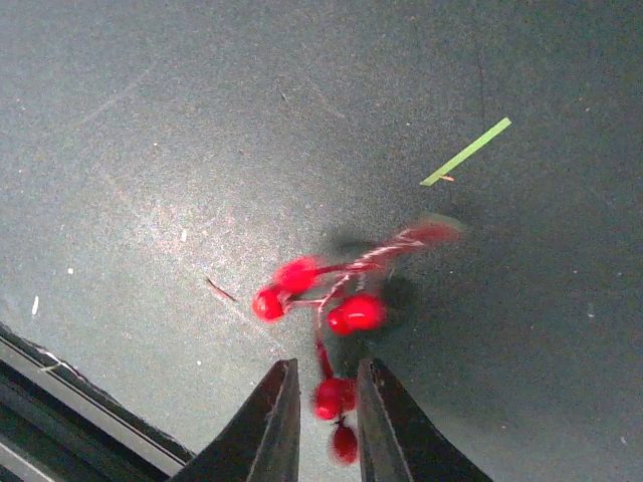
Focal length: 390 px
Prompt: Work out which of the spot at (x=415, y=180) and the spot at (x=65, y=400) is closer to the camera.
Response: the spot at (x=415, y=180)

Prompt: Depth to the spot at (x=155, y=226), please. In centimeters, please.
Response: 11.4 cm

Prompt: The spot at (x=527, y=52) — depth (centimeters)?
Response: 8.5 cm

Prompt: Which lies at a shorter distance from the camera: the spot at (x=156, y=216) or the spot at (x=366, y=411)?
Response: the spot at (x=366, y=411)

